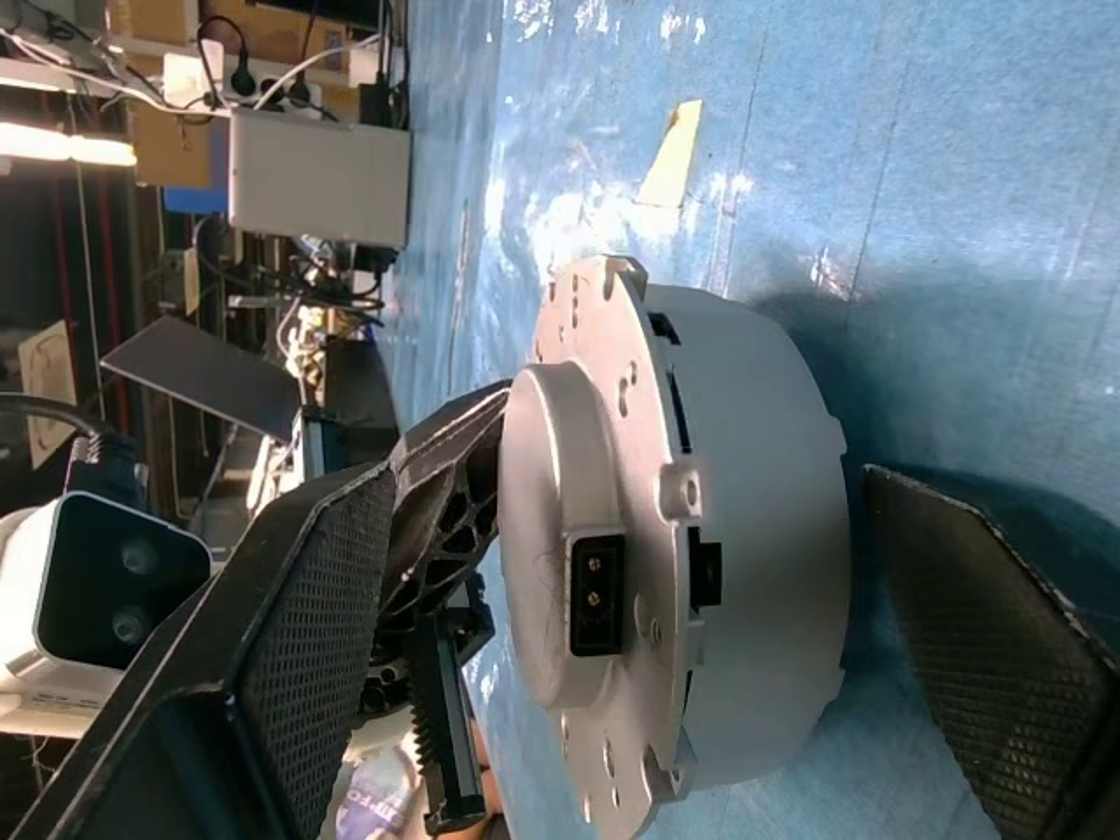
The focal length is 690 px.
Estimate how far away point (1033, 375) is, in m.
0.08
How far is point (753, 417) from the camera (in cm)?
8.8
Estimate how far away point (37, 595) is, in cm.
14.1
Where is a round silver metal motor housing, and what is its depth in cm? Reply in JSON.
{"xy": [674, 506], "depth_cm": 8.1}
